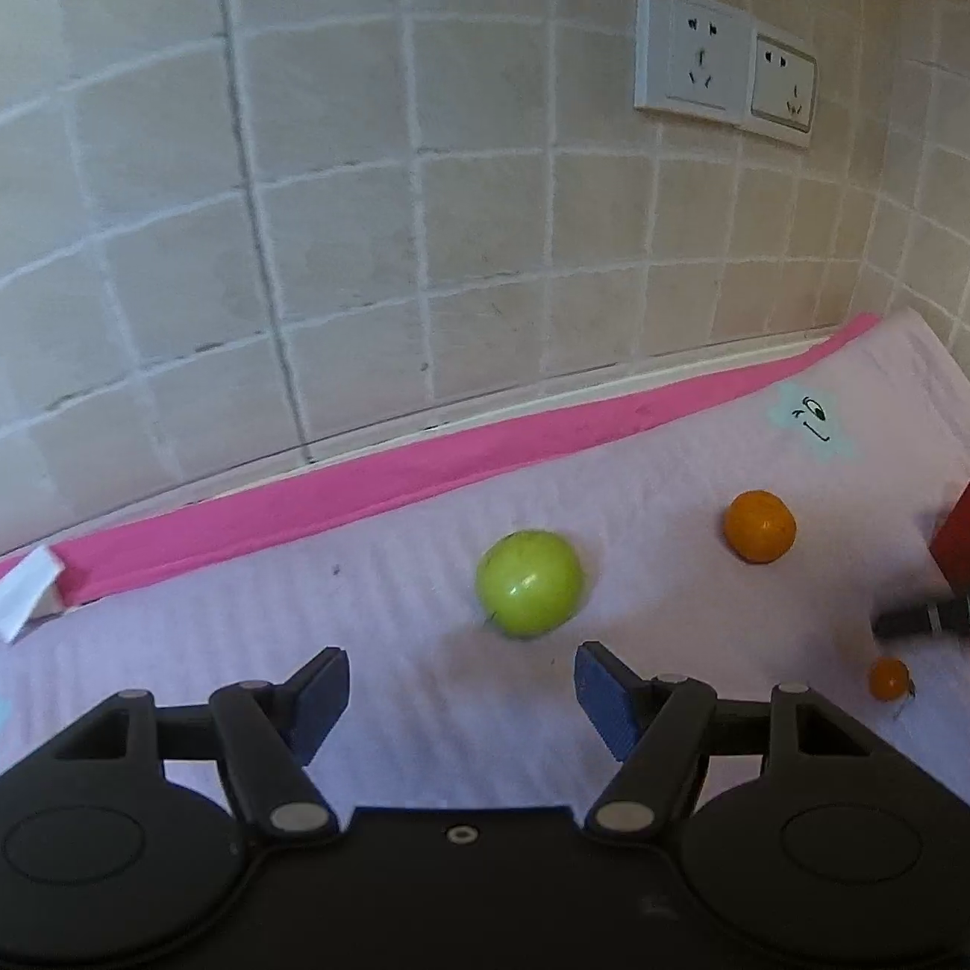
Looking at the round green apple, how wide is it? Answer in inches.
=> 1.9
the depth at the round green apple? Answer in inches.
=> 9.1
